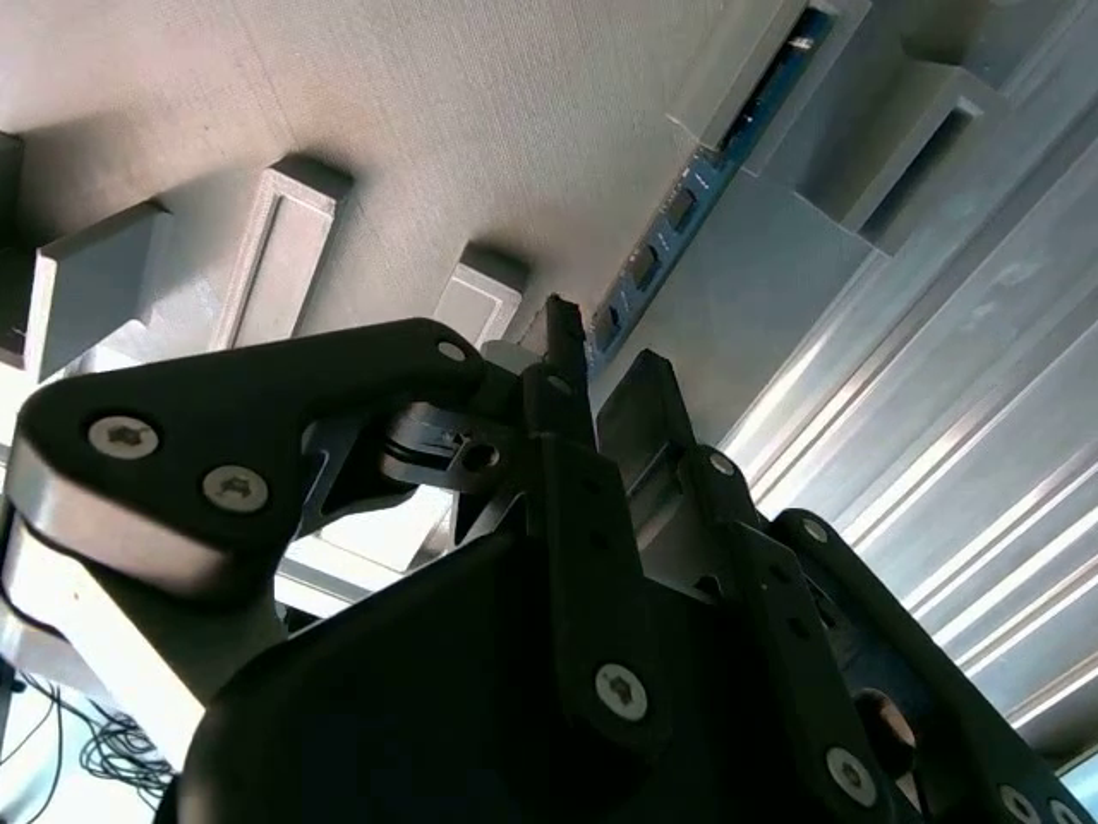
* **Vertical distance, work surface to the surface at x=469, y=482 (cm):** 7.7
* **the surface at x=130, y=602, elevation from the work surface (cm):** 12.0
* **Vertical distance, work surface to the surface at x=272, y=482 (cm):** 10.7
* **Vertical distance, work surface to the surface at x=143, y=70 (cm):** 0.0
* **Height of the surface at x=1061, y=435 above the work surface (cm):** 0.0
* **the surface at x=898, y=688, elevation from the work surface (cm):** 10.5
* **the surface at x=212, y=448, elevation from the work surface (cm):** 10.5
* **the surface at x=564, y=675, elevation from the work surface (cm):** 12.5
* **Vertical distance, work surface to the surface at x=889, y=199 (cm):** 2.3
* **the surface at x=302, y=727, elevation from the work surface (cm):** 13.3
